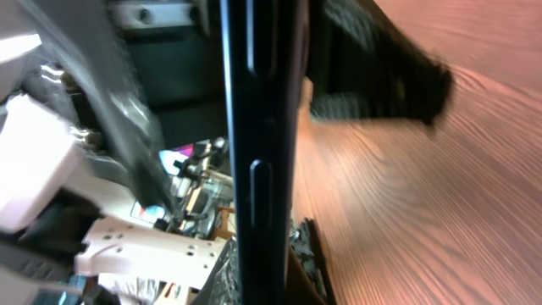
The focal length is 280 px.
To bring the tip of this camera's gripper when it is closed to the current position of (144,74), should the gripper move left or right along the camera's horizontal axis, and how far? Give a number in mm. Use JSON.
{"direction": "left", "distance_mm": 52}

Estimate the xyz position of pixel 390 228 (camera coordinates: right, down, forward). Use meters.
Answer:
(0.169, 0.106, 0.377)

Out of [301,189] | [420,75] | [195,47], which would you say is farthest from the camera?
[301,189]

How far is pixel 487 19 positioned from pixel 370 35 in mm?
384

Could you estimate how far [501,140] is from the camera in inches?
11.33

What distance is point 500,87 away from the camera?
1.016 feet

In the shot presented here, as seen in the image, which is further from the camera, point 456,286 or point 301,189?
point 301,189

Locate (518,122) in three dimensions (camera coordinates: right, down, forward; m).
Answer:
(0.257, -0.030, 0.280)

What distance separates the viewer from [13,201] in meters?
0.28

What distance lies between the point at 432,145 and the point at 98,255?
1.479 feet

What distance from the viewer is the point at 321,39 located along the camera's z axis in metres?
0.13

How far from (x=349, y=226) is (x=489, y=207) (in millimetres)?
214

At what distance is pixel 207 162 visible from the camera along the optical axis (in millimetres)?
2623

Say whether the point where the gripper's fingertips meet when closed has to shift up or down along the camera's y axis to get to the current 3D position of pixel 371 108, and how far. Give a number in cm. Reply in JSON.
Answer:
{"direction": "up", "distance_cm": 5.2}

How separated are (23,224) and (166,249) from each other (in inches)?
6.14

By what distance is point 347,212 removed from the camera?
0.47m

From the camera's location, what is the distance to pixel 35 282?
0.32m

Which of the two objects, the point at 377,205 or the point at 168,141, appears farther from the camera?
the point at 377,205

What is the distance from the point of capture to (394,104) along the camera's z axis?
9.9 centimetres

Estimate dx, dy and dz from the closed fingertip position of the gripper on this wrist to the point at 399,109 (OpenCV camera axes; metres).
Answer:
(0.047, -0.050, 0.003)

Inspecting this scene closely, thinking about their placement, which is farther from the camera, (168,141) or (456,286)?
(456,286)

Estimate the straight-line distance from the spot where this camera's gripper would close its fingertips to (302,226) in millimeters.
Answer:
481

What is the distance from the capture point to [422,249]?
1.059 feet

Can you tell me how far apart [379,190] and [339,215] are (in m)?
0.10

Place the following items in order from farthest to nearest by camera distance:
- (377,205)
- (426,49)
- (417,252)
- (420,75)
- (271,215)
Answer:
(426,49) > (377,205) > (417,252) > (420,75) > (271,215)

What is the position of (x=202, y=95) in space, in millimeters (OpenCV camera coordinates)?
(-31, -26, 129)

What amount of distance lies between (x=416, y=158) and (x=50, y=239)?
0.47m
